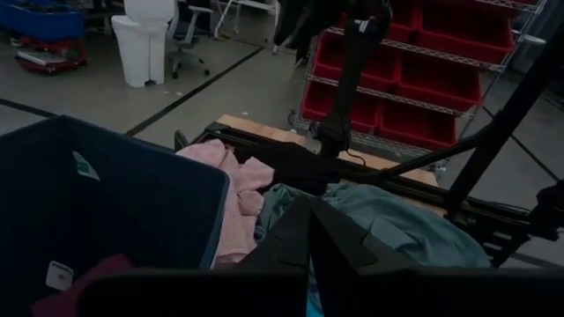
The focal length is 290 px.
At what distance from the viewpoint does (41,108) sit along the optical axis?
7.304 feet

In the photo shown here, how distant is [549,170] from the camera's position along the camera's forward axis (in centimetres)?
307.2

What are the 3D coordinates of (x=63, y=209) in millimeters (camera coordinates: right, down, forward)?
(-308, 67, 394)

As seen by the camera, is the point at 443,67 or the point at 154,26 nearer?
the point at 443,67

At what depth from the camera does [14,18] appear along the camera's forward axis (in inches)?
99.85

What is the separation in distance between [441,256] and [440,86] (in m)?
1.957

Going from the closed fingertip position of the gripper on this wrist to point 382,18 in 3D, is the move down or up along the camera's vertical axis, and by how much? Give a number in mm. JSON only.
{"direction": "up", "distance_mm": 317}

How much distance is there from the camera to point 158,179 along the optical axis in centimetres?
35.9

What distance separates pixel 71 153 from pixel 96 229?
12.3 centimetres

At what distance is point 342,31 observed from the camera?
6.435ft

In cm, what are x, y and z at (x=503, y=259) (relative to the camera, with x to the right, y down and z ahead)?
(64.5, 28.8, 82.7)

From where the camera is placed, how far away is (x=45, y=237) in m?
0.379

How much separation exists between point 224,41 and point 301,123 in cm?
353.2

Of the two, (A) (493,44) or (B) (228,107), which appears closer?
(A) (493,44)

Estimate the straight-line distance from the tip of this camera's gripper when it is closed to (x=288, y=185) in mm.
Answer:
567

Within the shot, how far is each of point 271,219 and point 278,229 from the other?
486 millimetres

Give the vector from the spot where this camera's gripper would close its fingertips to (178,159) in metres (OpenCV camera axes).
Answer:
(-0.135, -0.021, 0.229)

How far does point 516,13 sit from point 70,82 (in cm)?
363.2

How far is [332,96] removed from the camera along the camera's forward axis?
227.0 cm

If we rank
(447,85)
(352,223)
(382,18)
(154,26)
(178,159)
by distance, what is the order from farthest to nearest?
(154,26) > (447,85) > (382,18) > (178,159) > (352,223)

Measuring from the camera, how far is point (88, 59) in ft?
10.571

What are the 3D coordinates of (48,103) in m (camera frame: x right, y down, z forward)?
(-1.938, -0.475, 2.317)

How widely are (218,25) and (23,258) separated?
568.7cm

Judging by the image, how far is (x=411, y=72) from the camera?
2142mm

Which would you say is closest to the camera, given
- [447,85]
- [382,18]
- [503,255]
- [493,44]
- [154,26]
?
[382,18]

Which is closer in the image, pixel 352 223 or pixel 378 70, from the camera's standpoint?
pixel 352 223

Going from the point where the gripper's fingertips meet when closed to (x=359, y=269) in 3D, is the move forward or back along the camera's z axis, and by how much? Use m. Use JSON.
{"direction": "back", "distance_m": 0.052}
